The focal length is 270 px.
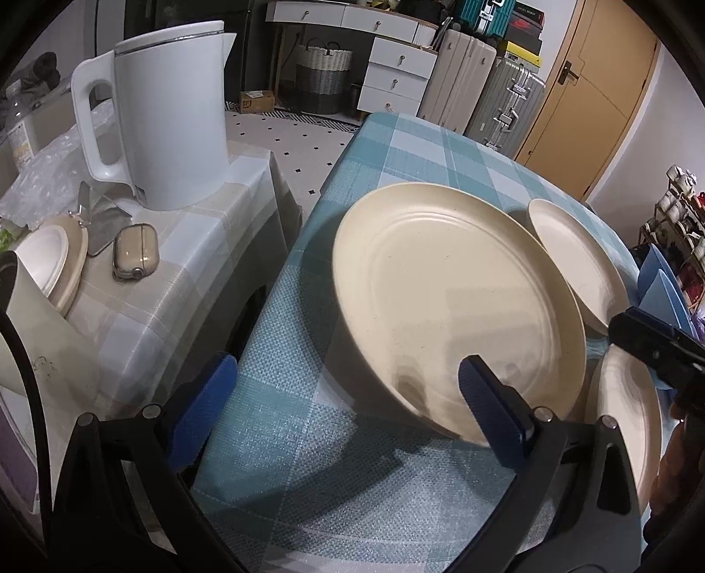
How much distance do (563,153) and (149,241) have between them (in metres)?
2.77

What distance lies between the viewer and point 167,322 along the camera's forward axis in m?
0.25

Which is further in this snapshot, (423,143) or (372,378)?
(423,143)

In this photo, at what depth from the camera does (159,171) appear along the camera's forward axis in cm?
26.8

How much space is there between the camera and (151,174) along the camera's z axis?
268mm

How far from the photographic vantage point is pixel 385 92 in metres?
1.43

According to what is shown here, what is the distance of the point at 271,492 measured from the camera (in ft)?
0.33

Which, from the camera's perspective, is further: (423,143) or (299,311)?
(423,143)

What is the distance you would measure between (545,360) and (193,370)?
42.8cm

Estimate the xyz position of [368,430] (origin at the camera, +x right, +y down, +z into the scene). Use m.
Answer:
(0.009, 0.078, 0.133)

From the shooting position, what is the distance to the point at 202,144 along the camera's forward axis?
287 mm

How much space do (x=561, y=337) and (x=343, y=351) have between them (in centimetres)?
19.3

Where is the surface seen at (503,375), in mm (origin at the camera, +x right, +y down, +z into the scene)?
(108, 64, 167)

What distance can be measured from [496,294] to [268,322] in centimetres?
18.0

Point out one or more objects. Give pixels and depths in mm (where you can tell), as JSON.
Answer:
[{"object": "white kettle", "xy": [171, 118], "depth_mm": 224}, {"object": "low side table", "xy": [185, 264], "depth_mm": 275}, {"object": "earbud case", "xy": [131, 258], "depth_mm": 224}, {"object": "small dish", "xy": [52, 260]}]

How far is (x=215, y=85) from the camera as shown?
24.8cm

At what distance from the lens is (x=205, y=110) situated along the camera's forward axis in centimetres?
25.6

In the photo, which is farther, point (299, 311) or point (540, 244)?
point (540, 244)
